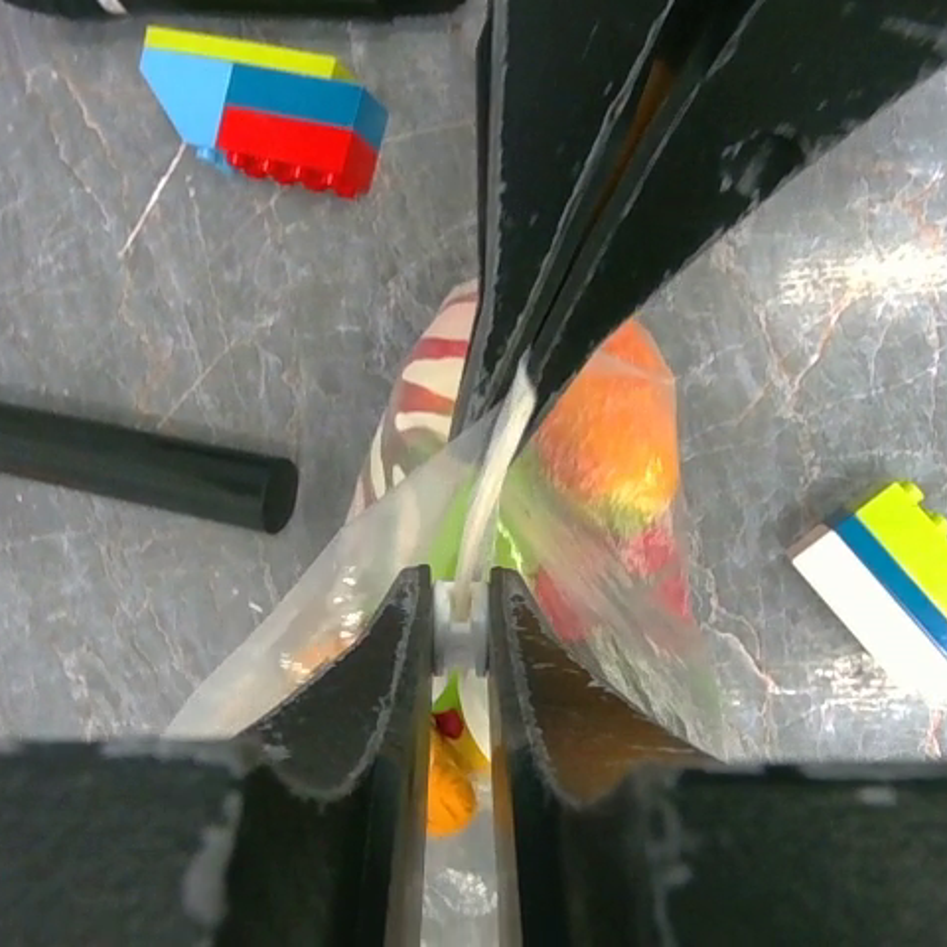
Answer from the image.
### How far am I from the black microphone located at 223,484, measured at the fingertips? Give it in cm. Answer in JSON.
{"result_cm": 25.8}

